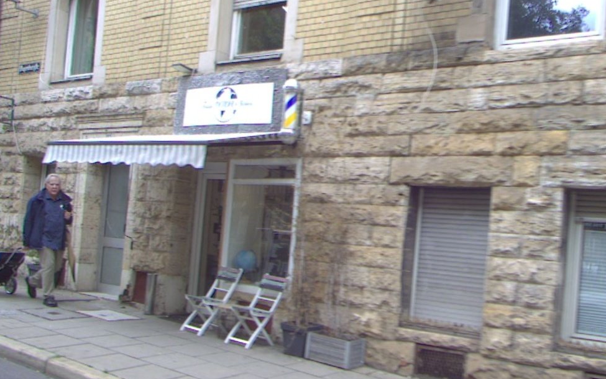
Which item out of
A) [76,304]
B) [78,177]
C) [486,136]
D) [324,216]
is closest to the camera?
[486,136]

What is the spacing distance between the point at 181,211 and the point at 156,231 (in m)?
0.44

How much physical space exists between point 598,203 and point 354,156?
278cm

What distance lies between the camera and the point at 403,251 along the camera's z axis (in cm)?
673

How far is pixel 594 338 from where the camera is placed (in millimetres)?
5620

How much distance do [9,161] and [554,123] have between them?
9852 millimetres

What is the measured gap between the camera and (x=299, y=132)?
7.58m

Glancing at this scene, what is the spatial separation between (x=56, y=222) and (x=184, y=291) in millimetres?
1953

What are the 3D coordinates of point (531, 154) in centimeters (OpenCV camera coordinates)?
(225, -34, 586)

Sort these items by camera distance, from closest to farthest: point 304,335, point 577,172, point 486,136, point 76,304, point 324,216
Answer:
point 577,172, point 486,136, point 304,335, point 324,216, point 76,304

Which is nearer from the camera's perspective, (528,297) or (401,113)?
(528,297)

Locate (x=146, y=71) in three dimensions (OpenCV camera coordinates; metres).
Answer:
(-2.30, -1.69, 9.86)

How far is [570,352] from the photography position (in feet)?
17.9

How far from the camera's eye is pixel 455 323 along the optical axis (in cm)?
649

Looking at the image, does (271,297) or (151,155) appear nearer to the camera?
(151,155)

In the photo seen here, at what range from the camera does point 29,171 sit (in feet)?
38.7

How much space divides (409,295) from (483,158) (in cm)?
172

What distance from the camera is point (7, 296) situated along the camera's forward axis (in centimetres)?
956

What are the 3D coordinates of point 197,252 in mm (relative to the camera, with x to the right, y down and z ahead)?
(-1538, 917, 9371)

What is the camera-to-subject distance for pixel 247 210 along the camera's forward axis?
28.7 feet

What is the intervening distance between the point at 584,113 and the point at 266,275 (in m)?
4.32

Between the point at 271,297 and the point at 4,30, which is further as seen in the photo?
the point at 4,30

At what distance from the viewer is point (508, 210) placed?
5944mm
